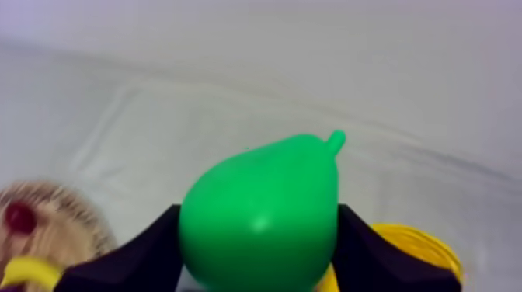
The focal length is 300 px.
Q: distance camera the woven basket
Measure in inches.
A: 12.7 in.
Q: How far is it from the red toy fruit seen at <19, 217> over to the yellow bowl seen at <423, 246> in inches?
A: 20.5 in.
